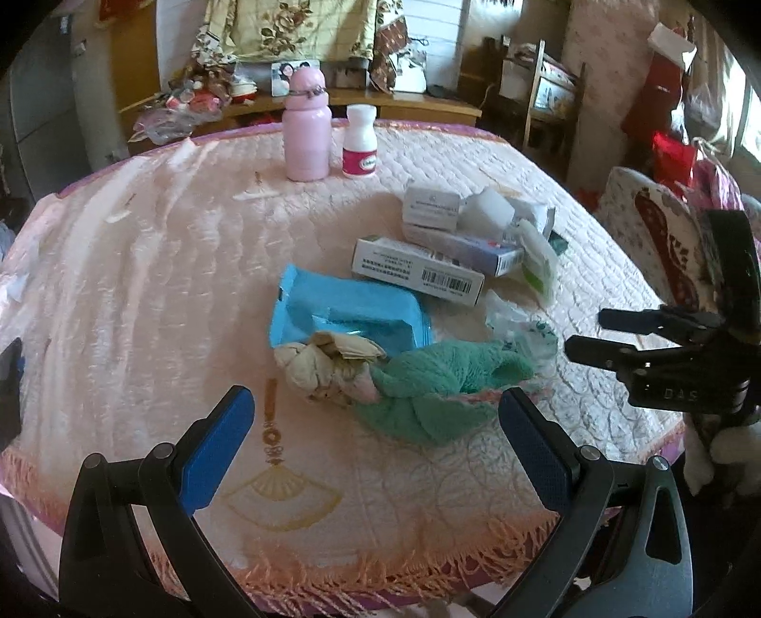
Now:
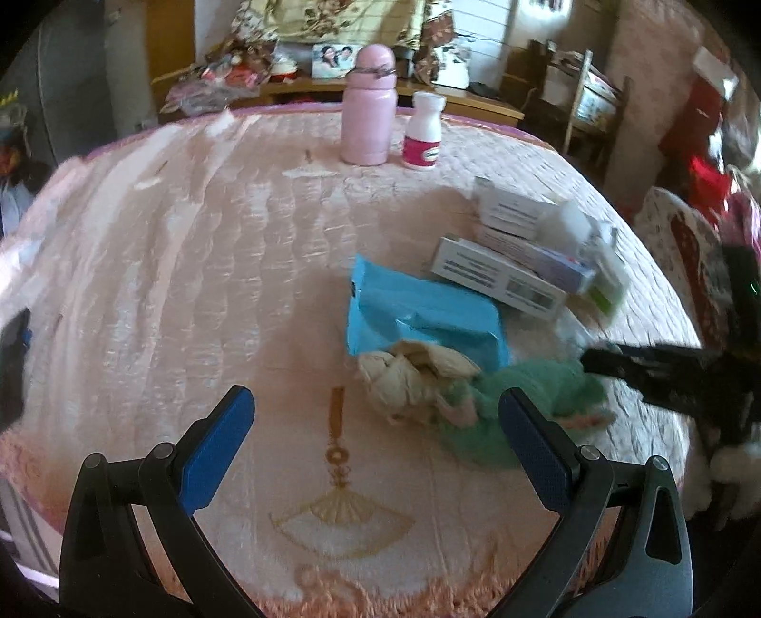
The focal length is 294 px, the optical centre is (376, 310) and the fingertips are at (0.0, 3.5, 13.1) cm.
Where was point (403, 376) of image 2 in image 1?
[312, 361]
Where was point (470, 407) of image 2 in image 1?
[370, 384]
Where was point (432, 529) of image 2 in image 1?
[359, 504]
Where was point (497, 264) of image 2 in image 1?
[410, 256]
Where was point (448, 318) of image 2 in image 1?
[363, 310]
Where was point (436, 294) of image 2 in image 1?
[355, 291]
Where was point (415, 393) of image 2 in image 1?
[325, 376]
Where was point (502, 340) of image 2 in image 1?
[421, 326]
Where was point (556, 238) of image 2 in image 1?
[477, 225]
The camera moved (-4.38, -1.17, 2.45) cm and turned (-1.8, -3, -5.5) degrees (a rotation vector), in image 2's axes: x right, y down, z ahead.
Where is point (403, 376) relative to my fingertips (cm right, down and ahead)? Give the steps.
In image 1: (312, 361)
Lens distortion: small
Without the rotation = (312, 361) rotated by (1.8, 3, 5.5) degrees = (324, 346)
Parallax in x = 324 - 403 = -79 px
Pixels from centre = 324 - 376 = -52 px
Depth = (focal length * move right - pixels from centre * move ahead) / parallax = (294 * (-4.38) - (-52) * 2.45) / (-79) = (-1287.72 - (-127.4)) / (-79) = -1160.32 / (-79) = 14.7 cm
Right of the camera = (x - centre x) * depth / focal length = (403 - 376) * 14.7 / 294 = 1.3 cm
Down from the camera = (y - centre y) * depth / focal length = (376 - 310) * 14.7 / 294 = 3.3 cm
From the fingertips = (right, down, depth) - fingertips = (1.3, 3.3, 14.7) - (0.0, 3.5, 13.1) = (1.3, -0.2, 1.6) cm
Is that point where the fingertips would close? no
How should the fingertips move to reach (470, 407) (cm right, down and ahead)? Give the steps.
In image 1: (370, 384)
Lens distortion: too large to triangulate
Estimated depth ~ 13.1 cm
Right of the camera ~ 4.5 cm
Down from the camera ~ 4.6 cm
From the fingertips = (right, down, depth) - fingertips = (4.5, 4.6, 13.1) - (0.0, 3.5, 13.1) = (4.5, 1.1, 0.0) cm
Is that point where the fingertips would close? maybe
